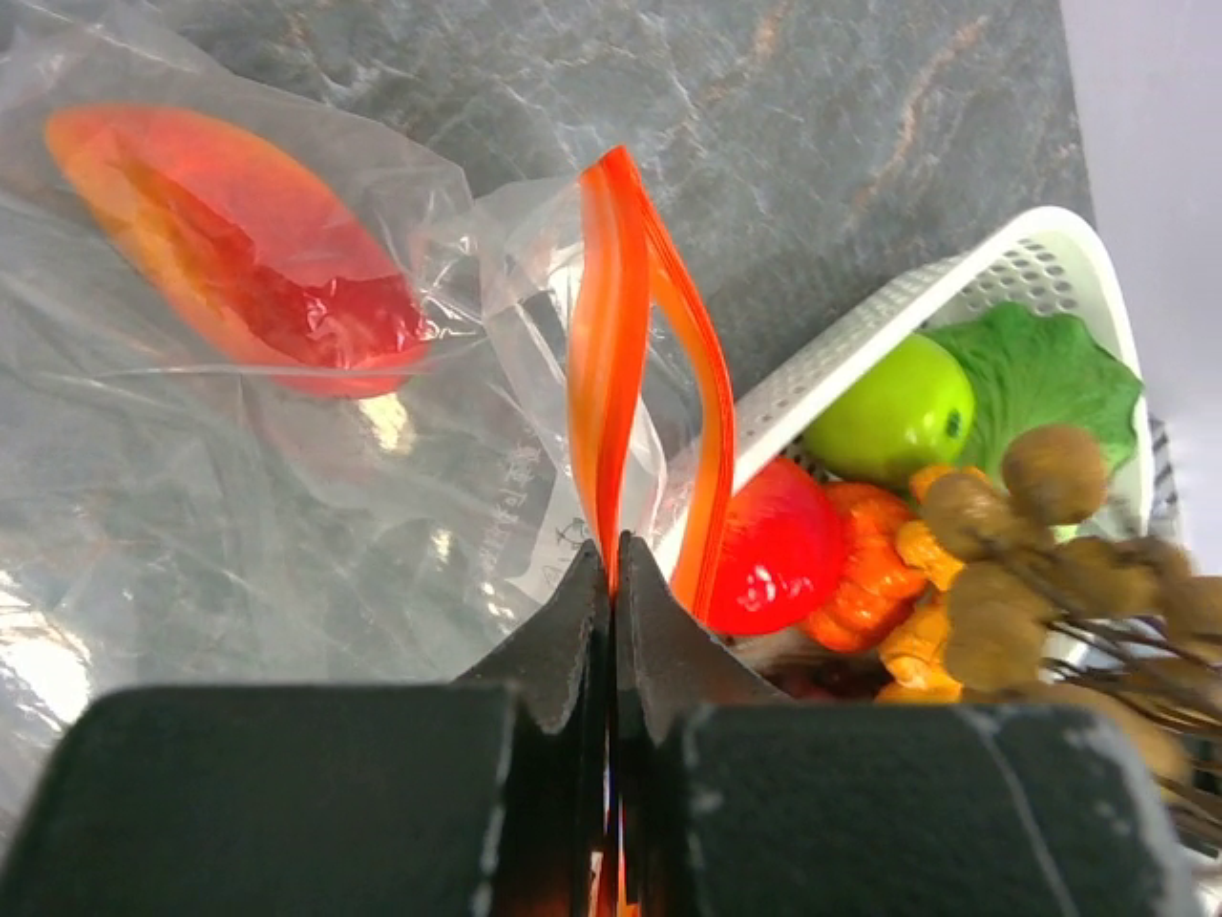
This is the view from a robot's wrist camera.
Measured from the camera, the grey table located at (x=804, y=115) is 15 inches away.
The distance between the lens and the red-yellow mango is 10 inches.
